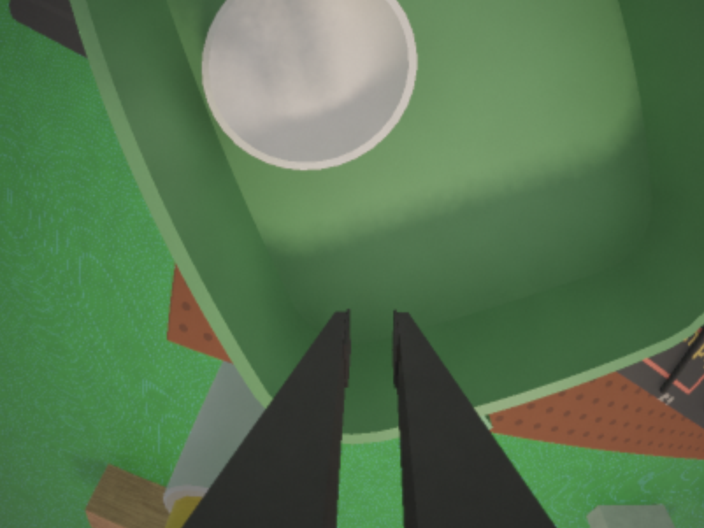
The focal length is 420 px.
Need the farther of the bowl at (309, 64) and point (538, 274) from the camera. point (538, 274)
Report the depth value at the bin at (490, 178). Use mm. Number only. 182
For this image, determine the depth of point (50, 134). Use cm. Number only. 94.5
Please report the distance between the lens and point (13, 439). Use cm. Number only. 160.7
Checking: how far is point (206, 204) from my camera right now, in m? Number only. 0.155
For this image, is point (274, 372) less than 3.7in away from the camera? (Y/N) N
